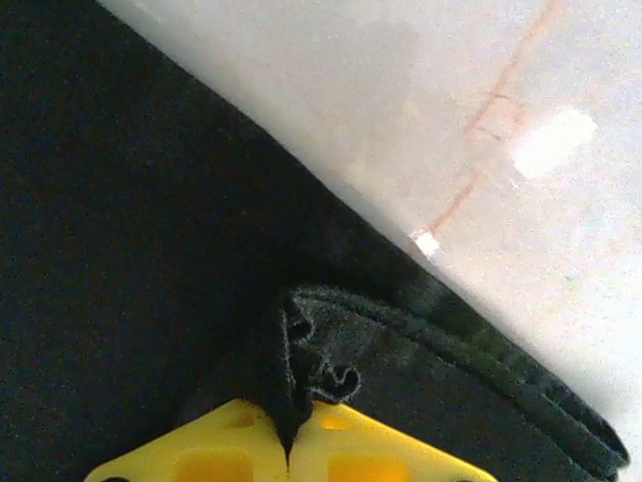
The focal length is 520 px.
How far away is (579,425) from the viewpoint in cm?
13.1

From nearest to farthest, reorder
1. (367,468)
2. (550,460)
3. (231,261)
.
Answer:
(367,468) → (231,261) → (550,460)

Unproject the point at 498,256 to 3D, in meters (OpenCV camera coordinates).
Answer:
(0.037, 0.003, 0.112)

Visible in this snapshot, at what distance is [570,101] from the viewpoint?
94 millimetres

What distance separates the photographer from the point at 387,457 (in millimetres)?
72

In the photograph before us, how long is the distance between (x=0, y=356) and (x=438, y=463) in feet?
0.31

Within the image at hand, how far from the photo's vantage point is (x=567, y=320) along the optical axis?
0.12 metres

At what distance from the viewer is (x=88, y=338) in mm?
107

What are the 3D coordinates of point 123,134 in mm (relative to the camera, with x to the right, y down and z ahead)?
(-35, -19, 88)

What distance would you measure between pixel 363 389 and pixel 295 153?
55 millimetres

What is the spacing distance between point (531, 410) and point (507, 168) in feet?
0.20

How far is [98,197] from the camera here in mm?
93

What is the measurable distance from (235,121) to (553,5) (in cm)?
5.5

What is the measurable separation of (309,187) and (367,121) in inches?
0.64

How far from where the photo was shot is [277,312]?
0.329 ft

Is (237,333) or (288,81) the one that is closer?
(288,81)

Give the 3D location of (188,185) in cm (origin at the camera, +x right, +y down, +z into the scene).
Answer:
(-2.5, -1.0, 9.4)

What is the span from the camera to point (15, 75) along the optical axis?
0.265ft

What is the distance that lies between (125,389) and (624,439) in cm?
13.7

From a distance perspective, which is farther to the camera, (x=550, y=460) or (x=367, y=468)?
(x=550, y=460)

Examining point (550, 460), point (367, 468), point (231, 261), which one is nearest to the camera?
point (367, 468)

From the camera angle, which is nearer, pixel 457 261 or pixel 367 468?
pixel 367 468

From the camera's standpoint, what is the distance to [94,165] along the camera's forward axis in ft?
0.29
